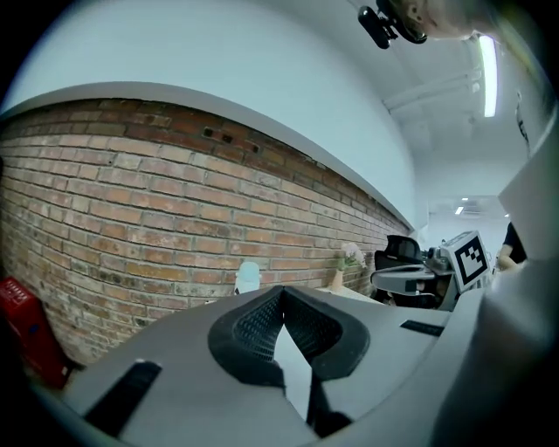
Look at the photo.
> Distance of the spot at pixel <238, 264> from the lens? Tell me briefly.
Looks like 47.9 centimeters.
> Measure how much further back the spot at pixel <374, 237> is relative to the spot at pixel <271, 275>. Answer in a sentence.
The spot at pixel <374, 237> sits 47.9 centimeters further back.
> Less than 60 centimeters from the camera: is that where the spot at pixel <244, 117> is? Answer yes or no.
yes
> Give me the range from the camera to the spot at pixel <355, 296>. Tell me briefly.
Somewhere near 61.7 centimeters.
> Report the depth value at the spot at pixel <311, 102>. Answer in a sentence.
It's 42.6 centimeters away.
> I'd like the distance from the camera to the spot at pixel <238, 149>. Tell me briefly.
About 45.9 centimeters.
